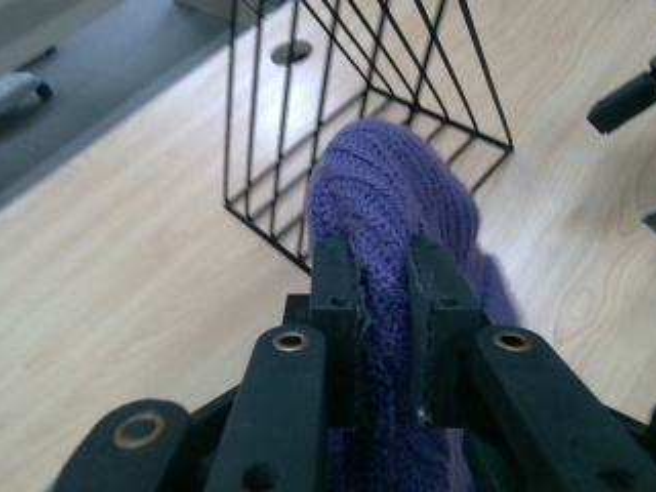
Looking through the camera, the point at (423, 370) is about 0.082 m away.
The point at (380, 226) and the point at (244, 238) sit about 0.272 m from each other.
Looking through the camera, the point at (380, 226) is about 0.102 m away.
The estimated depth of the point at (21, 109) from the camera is 1.606 m.
